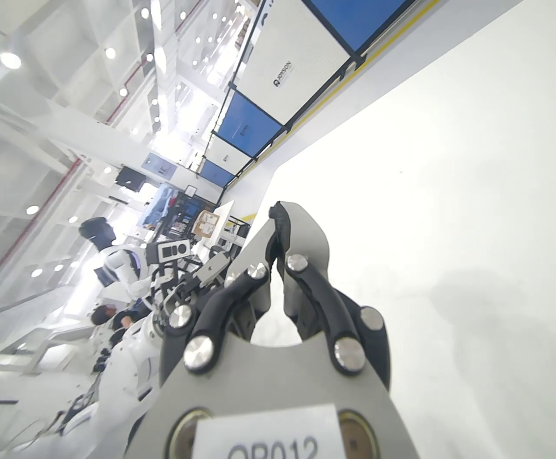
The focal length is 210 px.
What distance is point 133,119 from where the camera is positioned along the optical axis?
18.421 feet

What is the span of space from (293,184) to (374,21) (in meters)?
2.170

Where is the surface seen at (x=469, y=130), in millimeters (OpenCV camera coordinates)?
(230, -108, 239)

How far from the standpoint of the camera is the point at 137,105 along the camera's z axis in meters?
5.558

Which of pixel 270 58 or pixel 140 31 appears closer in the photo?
pixel 270 58

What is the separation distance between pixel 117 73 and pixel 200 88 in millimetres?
2039

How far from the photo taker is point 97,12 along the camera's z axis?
4.080 metres

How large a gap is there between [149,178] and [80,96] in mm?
2495

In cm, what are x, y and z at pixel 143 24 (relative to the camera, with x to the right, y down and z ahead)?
(-349.0, -493.3, 487.6)

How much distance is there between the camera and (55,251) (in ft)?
17.109

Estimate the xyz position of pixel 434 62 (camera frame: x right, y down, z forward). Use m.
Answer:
(0.261, -0.266, 0.333)

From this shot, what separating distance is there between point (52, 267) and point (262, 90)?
285.42 inches

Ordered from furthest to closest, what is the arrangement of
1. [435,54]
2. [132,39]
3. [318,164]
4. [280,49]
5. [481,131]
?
[132,39], [280,49], [435,54], [318,164], [481,131]

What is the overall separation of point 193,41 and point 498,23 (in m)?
7.634

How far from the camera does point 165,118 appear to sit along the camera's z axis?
5766 mm

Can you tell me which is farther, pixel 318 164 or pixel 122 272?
pixel 122 272

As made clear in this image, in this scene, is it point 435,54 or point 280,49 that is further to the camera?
point 280,49

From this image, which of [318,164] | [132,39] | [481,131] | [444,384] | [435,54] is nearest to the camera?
[444,384]

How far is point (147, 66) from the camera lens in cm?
543.6

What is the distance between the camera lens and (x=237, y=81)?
2759 millimetres

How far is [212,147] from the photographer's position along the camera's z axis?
4106 millimetres

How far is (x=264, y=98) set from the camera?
272.8cm

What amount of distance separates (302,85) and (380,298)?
9.300ft
